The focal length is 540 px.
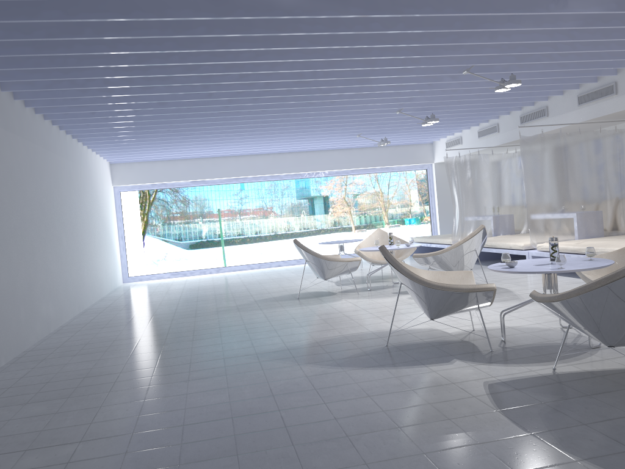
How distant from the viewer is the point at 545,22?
4658 mm

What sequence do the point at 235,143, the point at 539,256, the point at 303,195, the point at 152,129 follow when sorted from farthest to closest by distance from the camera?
the point at 303,195 > the point at 235,143 > the point at 152,129 > the point at 539,256

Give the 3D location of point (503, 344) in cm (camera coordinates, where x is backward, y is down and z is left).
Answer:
(-381, 77, -134)

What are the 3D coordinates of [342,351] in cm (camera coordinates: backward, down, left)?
(-402, 87, -22)

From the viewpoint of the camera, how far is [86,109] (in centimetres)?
625

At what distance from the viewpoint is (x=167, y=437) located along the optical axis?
265cm

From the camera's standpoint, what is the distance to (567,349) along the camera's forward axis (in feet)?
11.6

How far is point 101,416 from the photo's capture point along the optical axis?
3.05 metres

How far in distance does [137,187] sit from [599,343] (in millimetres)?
9553

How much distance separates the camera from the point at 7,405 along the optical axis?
3410 millimetres

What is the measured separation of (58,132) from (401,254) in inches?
198

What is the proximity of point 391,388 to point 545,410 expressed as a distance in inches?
32.8

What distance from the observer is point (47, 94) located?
5.51 m

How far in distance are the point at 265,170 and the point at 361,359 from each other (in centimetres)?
826

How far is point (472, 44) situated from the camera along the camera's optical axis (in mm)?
5280

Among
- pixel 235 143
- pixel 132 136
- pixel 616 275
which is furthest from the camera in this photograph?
pixel 235 143

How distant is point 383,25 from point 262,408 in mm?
3111

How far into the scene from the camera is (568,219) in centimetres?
741

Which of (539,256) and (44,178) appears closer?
(44,178)

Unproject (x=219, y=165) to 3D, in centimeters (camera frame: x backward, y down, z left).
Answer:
(-1140, -146, 196)

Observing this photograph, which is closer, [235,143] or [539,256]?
[539,256]

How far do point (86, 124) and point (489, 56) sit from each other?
5.13m

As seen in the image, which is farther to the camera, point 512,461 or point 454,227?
point 454,227
